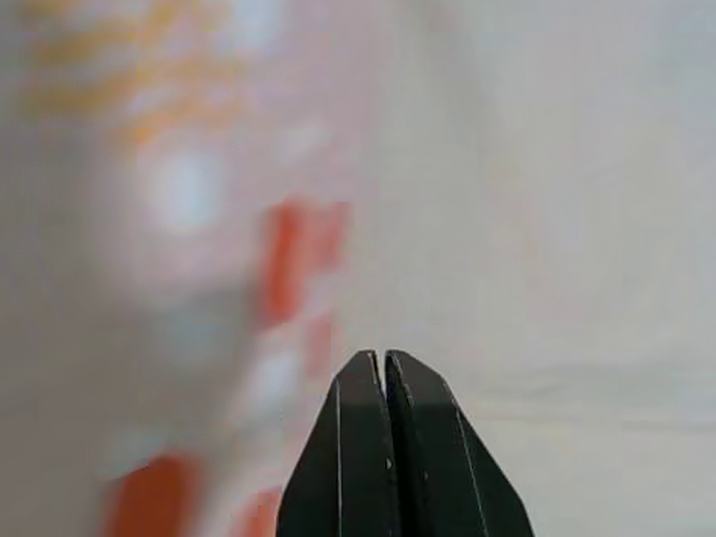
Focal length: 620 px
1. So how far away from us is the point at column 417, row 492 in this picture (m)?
approx. 0.074m
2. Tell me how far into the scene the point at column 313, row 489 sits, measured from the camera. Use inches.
approx. 2.9in
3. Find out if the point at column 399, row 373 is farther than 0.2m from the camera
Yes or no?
no
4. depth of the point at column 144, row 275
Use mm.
approx. 116mm
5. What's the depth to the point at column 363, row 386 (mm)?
approx. 91mm
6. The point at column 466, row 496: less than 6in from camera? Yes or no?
yes
